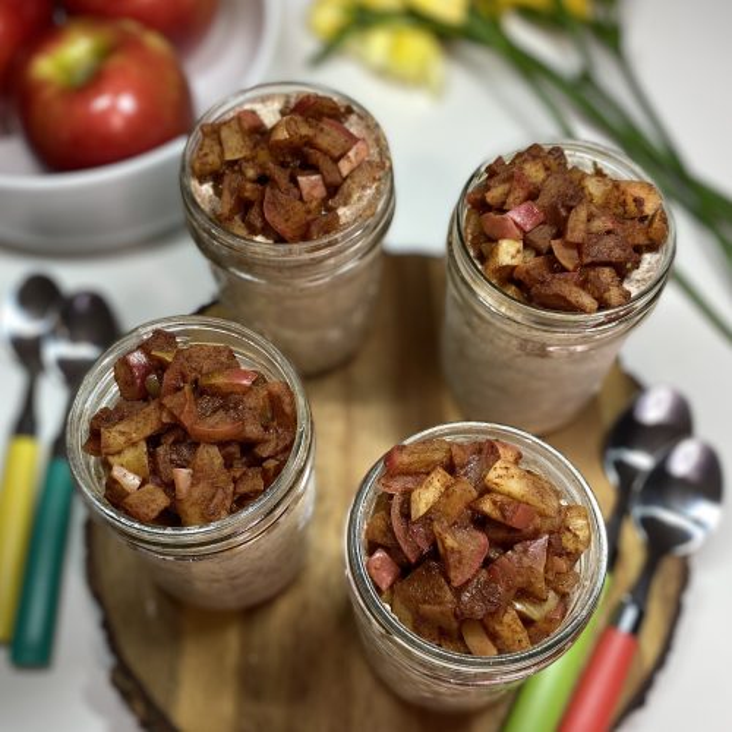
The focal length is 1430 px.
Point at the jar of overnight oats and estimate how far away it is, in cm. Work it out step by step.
Location: (294, 268)
Edge pixels: (283, 84), (312, 374)
Size in pixels = √((312 - 283)² + (374 - 84)²) = 291 px
True size ≈ 10.6 cm
Distance = focal length × true size / size in pixels = 1430 × 10.6 / 291 = 52.1 cm
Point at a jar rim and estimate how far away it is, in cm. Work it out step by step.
Location: (428, 647)
Edge pixels: (352, 586), (603, 536)
Size in pixels = √((603 - 352)² + (586 - 536)²) = 256 px
True size ≈ 7.9 cm
Distance = focal length × true size / size in pixels = 1430 × 7.9 / 256 = 44.1 cm
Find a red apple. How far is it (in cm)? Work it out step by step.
Location: (101, 92)
Edge pixels: (18, 106), (185, 81)
Size in pixels = √((185 - 18)² + (106 - 81)²) = 169 px
True size ≈ 7.3 cm
Distance = focal length × true size / size in pixels = 1430 × 7.3 / 169 = 61.8 cm
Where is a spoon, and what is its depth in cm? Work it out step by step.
Location: (57, 486)
Edge pixels: (28, 665), (87, 293)
Size in pixels = √((87 - 28)² + (665 - 293)²) = 377 px
True size ≈ 14.5 cm
Distance = focal length × true size / size in pixels = 1430 × 14.5 / 377 = 55.0 cm
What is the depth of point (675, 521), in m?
0.542
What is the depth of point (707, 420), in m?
0.600
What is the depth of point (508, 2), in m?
0.706
